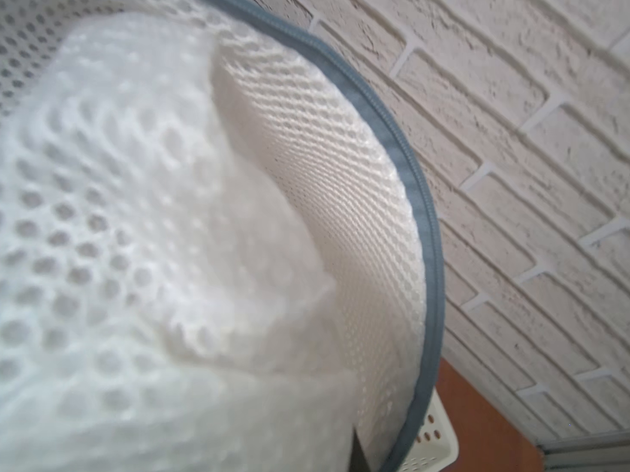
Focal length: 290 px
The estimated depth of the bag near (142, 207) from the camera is 4.9 cm.
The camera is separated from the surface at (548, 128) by 32.0 cm.
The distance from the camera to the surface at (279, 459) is 5.3 cm.
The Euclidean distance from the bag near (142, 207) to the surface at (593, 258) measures 47.9 cm.
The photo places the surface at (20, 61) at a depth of 9.4 cm.
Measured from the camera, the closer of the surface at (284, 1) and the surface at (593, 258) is the surface at (593, 258).
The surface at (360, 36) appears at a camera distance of 38.0 cm.
